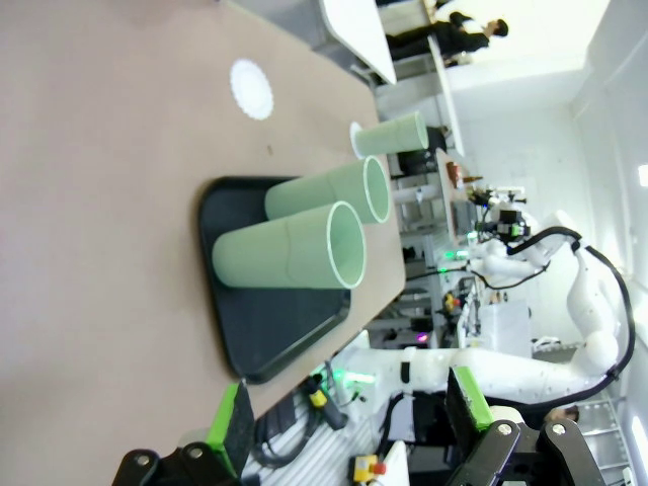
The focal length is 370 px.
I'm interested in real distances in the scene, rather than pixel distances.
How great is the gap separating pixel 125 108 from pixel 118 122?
0.02 metres

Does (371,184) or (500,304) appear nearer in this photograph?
(371,184)

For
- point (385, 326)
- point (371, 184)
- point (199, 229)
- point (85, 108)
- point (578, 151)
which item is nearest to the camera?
point (85, 108)

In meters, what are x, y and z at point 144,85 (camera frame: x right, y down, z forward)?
(-0.195, -0.177, 0.340)

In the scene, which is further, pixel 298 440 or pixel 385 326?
pixel 385 326

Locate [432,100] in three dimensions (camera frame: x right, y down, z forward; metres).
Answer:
(1.120, -1.517, 3.456)

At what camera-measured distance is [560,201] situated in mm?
3943

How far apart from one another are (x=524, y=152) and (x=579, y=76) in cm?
122.8

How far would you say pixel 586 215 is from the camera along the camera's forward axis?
12.664 ft

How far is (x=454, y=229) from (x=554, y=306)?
3.04m

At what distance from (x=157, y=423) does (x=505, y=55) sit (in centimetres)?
424.7

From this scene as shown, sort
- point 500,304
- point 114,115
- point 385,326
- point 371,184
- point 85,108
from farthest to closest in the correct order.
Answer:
point 385,326 → point 500,304 → point 371,184 → point 114,115 → point 85,108

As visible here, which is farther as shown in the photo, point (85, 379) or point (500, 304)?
point (500, 304)

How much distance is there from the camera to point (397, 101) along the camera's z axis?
3606 mm

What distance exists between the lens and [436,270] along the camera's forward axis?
202.1 centimetres

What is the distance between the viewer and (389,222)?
986mm

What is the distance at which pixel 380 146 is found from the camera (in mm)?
816

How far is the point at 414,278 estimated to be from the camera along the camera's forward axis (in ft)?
6.89

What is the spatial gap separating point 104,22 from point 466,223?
2095 millimetres

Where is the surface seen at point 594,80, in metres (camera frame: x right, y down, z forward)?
(3.146, -1.951, 3.106)

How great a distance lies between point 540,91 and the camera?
3.43m

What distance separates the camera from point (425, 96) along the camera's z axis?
345.6cm

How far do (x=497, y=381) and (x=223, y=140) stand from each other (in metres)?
0.78
